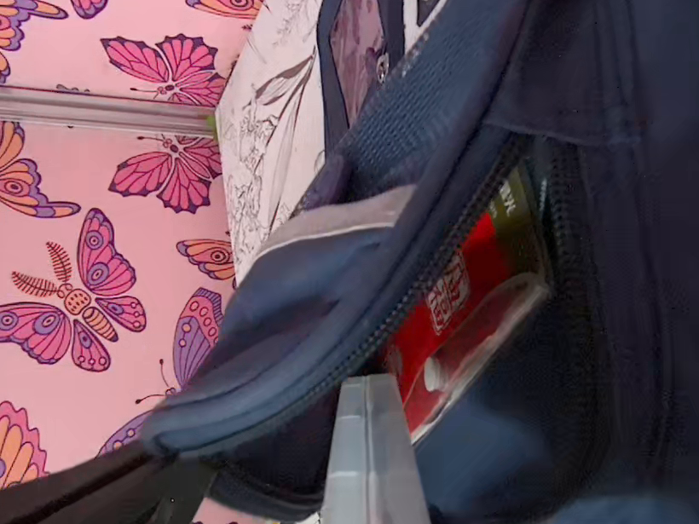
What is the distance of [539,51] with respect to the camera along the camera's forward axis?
0.130 meters

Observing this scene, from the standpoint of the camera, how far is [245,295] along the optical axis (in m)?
0.154

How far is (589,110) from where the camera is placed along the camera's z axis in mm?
132

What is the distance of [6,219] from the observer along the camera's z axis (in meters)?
0.773

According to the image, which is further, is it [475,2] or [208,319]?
[208,319]

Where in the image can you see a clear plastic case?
(368, 480)

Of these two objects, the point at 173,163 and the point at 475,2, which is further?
the point at 173,163

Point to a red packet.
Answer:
(455, 311)

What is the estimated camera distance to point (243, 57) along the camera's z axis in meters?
0.744

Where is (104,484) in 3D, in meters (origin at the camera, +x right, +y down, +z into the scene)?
(-0.068, 0.058, 0.161)

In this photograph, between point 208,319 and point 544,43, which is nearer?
point 544,43

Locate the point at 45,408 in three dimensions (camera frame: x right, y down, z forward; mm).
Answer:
(-376, 172, 727)

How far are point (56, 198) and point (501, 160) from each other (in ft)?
2.662

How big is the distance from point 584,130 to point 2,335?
0.778 metres

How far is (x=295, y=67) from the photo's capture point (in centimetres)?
59.8

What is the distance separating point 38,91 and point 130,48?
0.504ft

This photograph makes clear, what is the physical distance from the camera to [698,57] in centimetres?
11.9

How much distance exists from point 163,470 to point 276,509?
0.062 metres

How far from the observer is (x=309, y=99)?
0.568 metres
